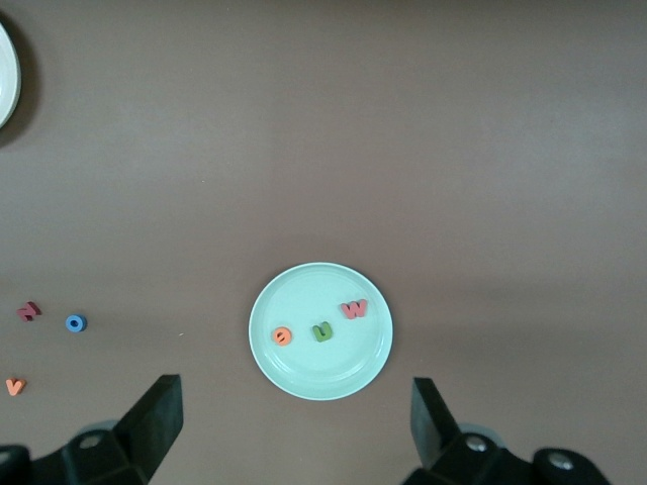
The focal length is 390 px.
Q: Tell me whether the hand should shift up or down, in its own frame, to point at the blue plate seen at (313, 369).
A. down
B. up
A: A. down
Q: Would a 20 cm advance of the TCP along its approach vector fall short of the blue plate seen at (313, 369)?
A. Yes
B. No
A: A. Yes
